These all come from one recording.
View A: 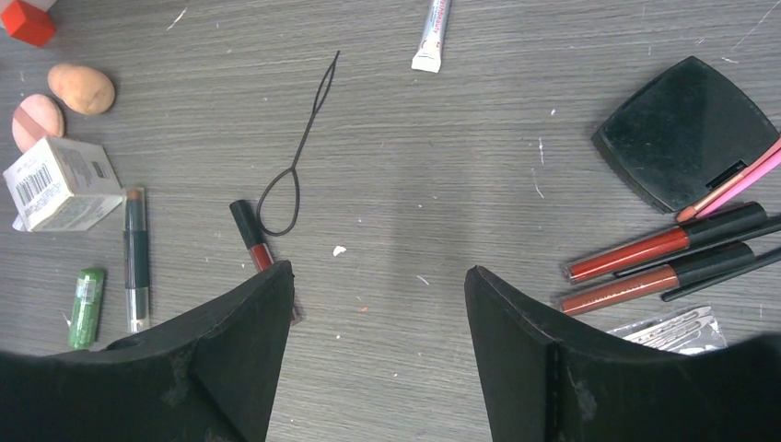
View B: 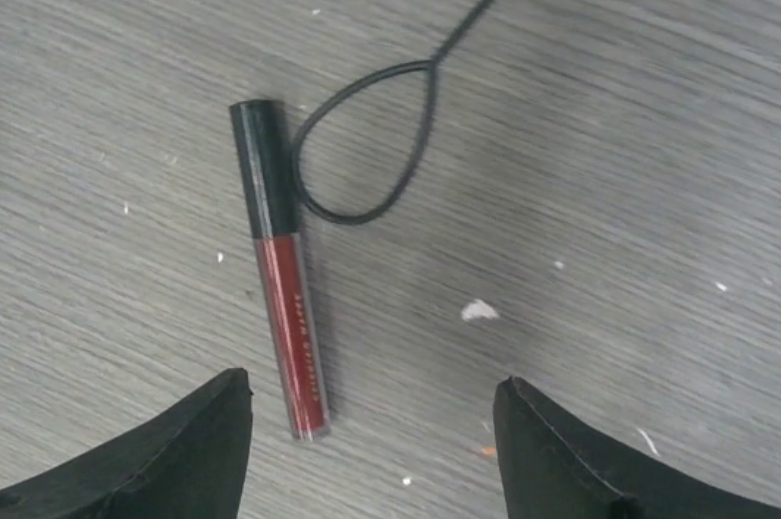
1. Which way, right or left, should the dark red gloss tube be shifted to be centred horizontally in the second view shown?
right
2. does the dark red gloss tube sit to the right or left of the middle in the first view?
right
